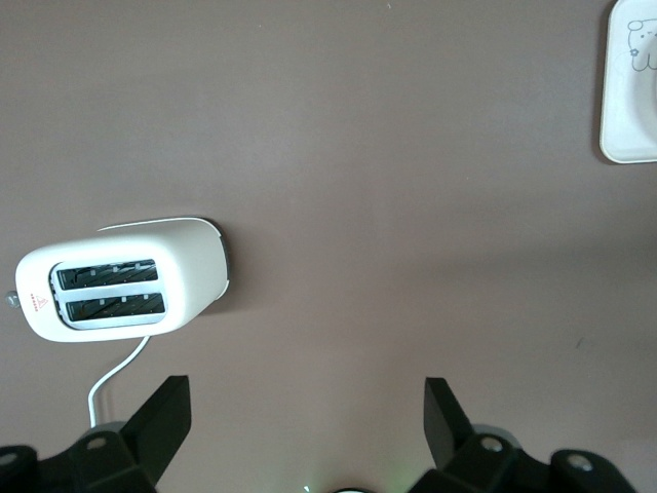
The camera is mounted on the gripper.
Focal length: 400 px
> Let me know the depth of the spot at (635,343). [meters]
0.61 meters.
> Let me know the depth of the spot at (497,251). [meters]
0.60 meters.
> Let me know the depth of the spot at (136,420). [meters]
0.12 meters.
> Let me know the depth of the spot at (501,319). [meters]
0.62 meters.
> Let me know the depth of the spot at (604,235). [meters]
0.58 meters.
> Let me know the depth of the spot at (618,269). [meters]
0.59 meters.
